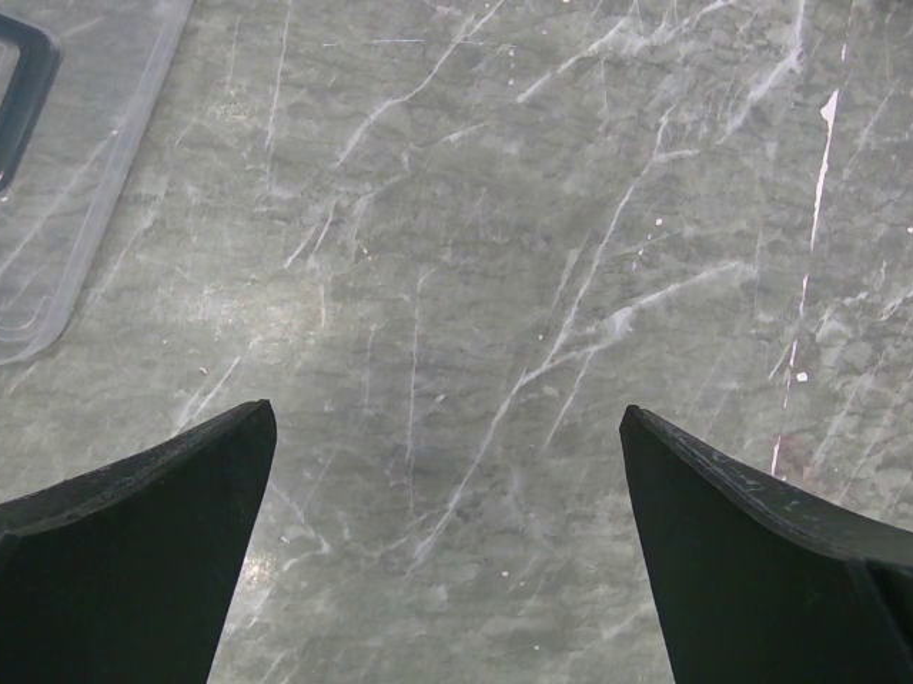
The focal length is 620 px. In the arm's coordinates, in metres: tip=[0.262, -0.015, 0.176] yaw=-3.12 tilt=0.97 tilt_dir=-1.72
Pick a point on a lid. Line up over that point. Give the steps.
Lid: at (16, 81)
Spot straight below the gripper: (382, 401)
Gap right in the image ≈ -0.170 m
Gap up in the image ≈ 0.145 m
Image right, in the arm's axes = (cos(yaw), sin(yaw)) = (cos(-3.12), sin(-3.12)) = (-1.000, -0.022)
Image up, in the arm's axes = (-sin(yaw), cos(yaw)) = (0.022, -1.000)
Move = gap right × image right + gap up × image up = -0.170 × (-1.000, -0.022) + 0.145 × (0.022, -1.000) = (0.173, -0.141) m
Goal = tip + move = (0.262, -0.015) + (0.173, -0.141) = (0.435, -0.156) m
Length of the move = √(0.173² + (-0.141)²) = 0.223 m
Lined up already (within 0.02 m)? 0.223 ≥ 0.02, so no
